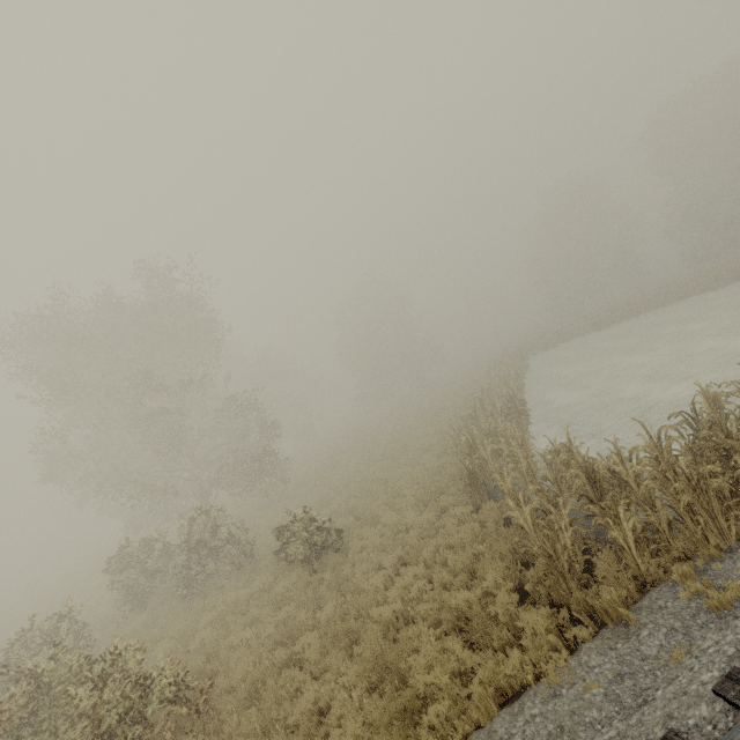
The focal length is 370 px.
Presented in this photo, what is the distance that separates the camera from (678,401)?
43.8 feet

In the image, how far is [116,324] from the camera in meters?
23.0

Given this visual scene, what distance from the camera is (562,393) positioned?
20828 millimetres

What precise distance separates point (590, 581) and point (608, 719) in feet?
9.59

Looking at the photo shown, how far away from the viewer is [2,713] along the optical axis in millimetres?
6457

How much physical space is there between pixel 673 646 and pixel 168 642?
1266 centimetres

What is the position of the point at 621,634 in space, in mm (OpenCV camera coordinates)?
(3507, 3685, 5160)

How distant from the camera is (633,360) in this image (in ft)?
71.2

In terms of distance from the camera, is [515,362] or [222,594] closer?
[222,594]

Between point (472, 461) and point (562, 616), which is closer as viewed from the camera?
point (562, 616)

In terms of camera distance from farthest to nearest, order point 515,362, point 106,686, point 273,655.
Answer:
point 515,362 > point 273,655 > point 106,686

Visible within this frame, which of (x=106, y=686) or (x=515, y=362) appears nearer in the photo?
(x=106, y=686)

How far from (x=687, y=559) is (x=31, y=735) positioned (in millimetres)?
12686

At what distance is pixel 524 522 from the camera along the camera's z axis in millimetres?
7941

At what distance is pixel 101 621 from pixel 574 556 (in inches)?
733

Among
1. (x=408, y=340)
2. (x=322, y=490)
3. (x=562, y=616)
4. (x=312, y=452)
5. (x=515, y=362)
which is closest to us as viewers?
(x=562, y=616)

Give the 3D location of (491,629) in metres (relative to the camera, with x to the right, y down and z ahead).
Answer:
(2.10, 4.46, 6.36)

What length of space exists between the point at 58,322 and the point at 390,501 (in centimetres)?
2047

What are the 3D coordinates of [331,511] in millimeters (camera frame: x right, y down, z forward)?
(-1765, 6454, 16859)
